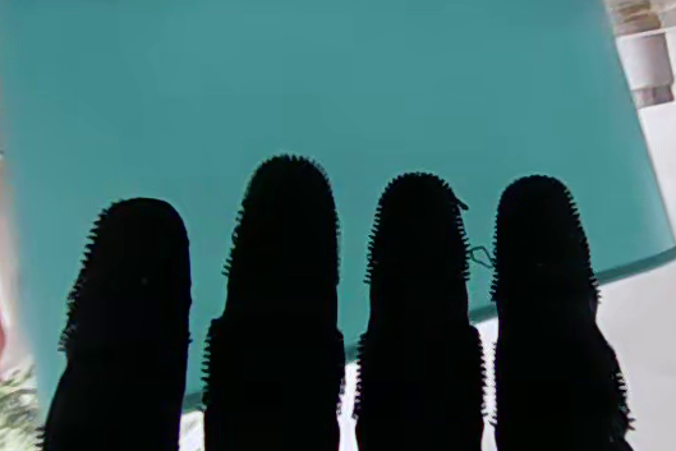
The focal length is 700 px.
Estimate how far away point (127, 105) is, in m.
0.206
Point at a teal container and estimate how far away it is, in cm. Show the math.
Location: (375, 40)
Edges: (8, 177), (621, 70)
Apparent span = sqrt((621 - 8)^2 + (177 - 70)^2) = 622 px
Real span: about 21.6 cm
Distance from the camera = focal length * real span / apparent span = 700 * 21.6 / 622 = 24.3 cm
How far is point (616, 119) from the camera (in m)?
0.268
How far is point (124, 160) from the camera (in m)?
0.204
